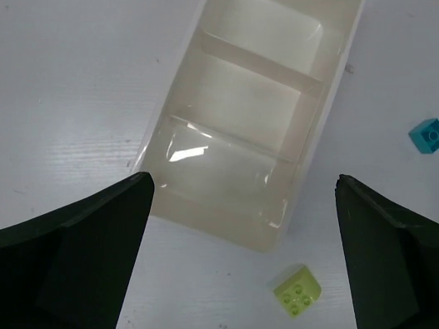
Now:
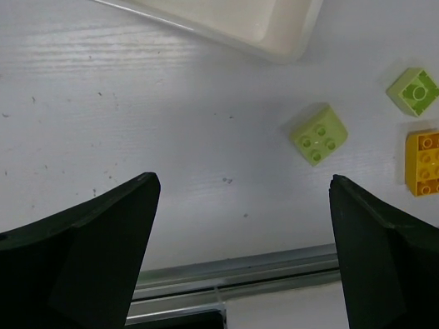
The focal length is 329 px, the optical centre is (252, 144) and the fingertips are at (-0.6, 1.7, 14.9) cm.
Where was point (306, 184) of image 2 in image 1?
out of view
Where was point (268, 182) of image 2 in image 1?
out of view
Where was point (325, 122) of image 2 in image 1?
[301, 282]
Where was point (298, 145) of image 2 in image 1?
[280, 300]
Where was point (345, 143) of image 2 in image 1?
[319, 298]
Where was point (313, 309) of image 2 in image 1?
out of view
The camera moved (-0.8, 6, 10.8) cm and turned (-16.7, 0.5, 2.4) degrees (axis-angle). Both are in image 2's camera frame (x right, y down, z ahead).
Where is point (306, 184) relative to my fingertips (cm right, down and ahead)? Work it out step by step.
In image 1: out of view, so can't triangulate
Depth by eye: about 31.6 cm
Right of the camera = (x - centre x) * depth / focal length = (306 - 252) * 31.6 / 329 = 5.2 cm
Down from the camera = (y - centre y) * depth / focal length = (184 - 144) * 31.6 / 329 = 3.8 cm
From the fingertips = (right, down, depth) - fingertips = (5.2, 3.8, 31.6) - (-0.6, 1.7, 14.9) = (5.8, 2.1, 16.7) cm
Would closing now pinch that exact spot? no
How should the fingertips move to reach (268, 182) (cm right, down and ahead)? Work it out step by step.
In image 1: out of view, so can't triangulate
Depth by eye: about 30.9 cm
Right of the camera = (x - centre x) * depth / focal length = (268 - 252) * 30.9 / 329 = 1.5 cm
Down from the camera = (y - centre y) * depth / focal length = (182 - 144) * 30.9 / 329 = 3.6 cm
From the fingertips = (right, down, depth) - fingertips = (1.5, 3.6, 30.9) - (-0.6, 1.7, 14.9) = (2.1, 1.9, 16.0) cm
Would closing now pinch that exact spot? no
